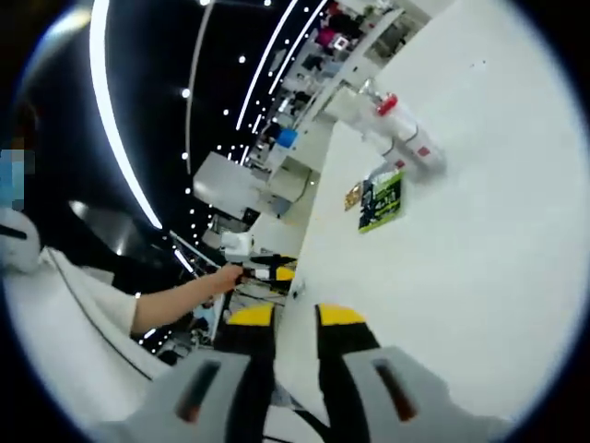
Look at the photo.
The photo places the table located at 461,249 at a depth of 16.1 cm.
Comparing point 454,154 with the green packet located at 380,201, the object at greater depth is the green packet located at 380,201.
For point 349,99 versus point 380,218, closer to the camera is point 349,99.
